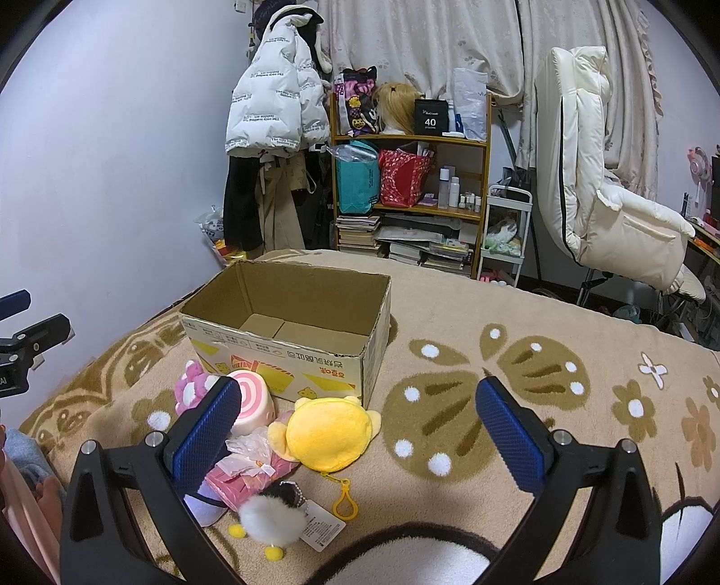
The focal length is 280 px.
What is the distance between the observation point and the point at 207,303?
349mm

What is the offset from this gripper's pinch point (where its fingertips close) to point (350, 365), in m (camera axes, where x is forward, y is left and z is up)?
(0.116, 0.009, -0.023)

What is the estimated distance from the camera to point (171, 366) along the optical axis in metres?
0.358

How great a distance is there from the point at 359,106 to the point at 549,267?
1.242 m

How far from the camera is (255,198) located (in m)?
1.141

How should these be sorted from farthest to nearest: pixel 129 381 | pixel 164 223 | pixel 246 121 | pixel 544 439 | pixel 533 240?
pixel 533 240 > pixel 164 223 > pixel 246 121 > pixel 129 381 > pixel 544 439

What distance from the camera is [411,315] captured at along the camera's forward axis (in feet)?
1.556

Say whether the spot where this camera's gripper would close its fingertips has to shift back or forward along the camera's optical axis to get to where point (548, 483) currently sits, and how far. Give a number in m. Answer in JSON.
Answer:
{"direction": "back", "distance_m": 0.084}

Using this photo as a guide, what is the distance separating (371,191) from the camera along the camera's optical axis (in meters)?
1.158

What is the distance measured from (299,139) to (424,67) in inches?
28.00

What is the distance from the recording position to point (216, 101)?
1.015 metres

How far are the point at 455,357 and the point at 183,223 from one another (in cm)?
130.6

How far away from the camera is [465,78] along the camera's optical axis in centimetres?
79.4

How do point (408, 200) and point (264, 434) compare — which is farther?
point (408, 200)

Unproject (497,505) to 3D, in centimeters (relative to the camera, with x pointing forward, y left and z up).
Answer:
(19.4, -13.9, -20.7)

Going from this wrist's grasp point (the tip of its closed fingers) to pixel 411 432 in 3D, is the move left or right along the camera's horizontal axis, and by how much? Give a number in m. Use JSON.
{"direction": "right", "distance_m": 0.058}

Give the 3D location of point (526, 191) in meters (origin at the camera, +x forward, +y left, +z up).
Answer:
(0.889, -0.656, 0.419)

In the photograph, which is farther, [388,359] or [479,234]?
[479,234]

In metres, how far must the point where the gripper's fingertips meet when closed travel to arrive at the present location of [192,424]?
0.081

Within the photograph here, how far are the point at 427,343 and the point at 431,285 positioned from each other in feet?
0.614

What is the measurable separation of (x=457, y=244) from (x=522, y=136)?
2.069ft

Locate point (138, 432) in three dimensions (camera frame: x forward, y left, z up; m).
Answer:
(0.243, 0.287, -0.174)

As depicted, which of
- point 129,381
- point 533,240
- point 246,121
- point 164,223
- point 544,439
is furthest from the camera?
point 533,240

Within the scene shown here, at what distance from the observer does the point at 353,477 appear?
24.1 cm

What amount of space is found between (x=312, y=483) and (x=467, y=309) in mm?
394

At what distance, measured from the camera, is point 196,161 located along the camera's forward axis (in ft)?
3.480

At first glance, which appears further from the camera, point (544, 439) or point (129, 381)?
point (129, 381)
